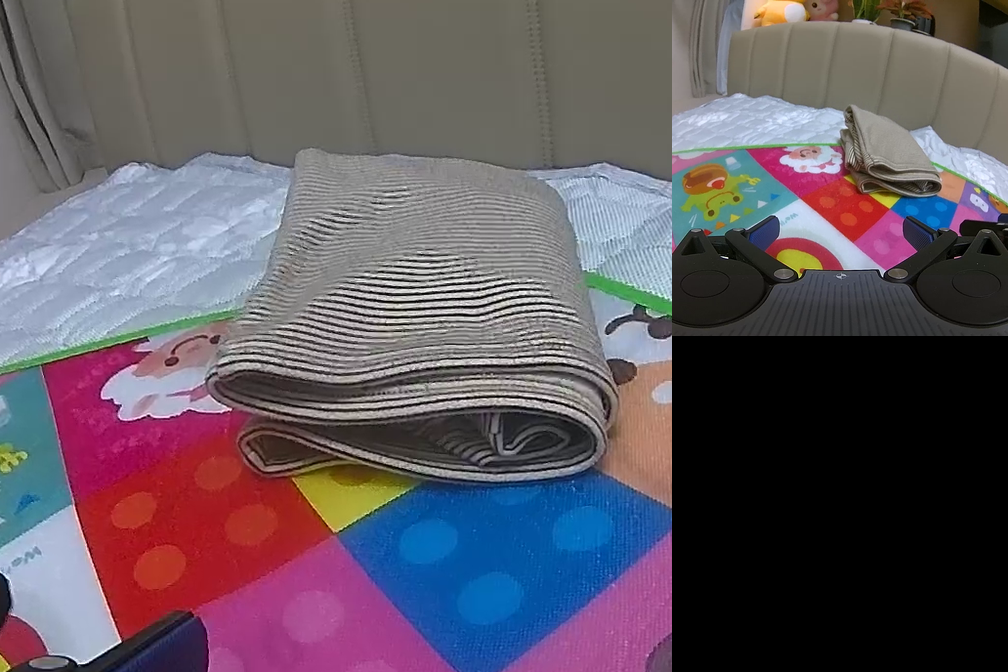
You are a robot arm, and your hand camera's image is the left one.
The estimated depth of the folded garment at (424,341) from the camera is 0.293 m.
The play mat at (433,596) lies at roughly 0.242 m from the camera.
The spot at pixel (371,437) has a depth from the camera of 0.295 m.
The estimated depth of the spot at pixel (621,198) from the camera is 0.491 m.
The camera sees the spot at pixel (522,93) at a depth of 0.562 m.
The distance between the lens and the spot at pixel (380,20) is 0.620 m.
Given the spot at pixel (56,431) and the spot at pixel (376,488), the farther one from the lens is the spot at pixel (56,431).
